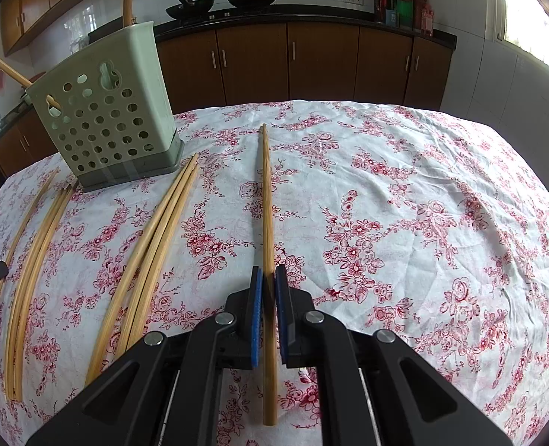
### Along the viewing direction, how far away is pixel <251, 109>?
27.8 cm

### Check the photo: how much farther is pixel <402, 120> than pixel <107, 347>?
17.0 cm

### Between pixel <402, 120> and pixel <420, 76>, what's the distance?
138.3 cm

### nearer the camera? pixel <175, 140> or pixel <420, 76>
pixel <175, 140>

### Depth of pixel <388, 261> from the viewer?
13.4 cm

